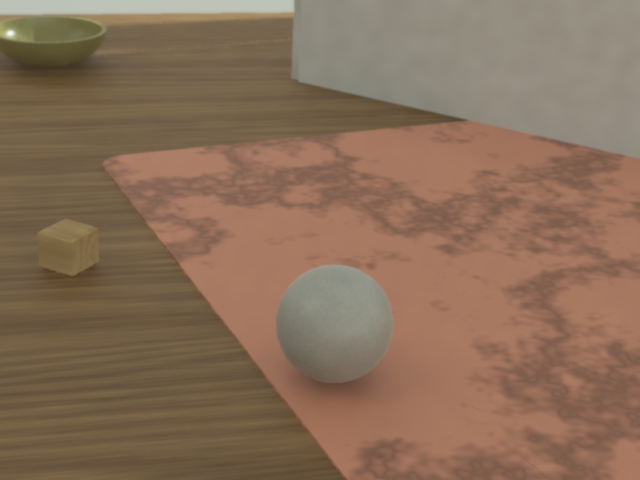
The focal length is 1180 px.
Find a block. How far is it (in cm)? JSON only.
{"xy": [68, 247], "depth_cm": 49.9}
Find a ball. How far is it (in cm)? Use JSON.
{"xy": [334, 323], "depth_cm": 40.7}
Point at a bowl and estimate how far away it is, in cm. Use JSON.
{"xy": [50, 33], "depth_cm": 85.0}
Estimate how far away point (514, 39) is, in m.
0.702
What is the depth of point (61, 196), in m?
0.591
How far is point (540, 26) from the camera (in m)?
0.690
